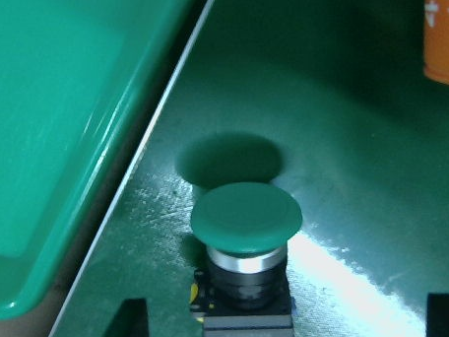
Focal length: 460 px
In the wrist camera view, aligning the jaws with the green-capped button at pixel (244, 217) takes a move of 1.4 centimeters to the left and 3.3 centimeters up.
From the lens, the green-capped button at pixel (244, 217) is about 15.1 centimeters away.
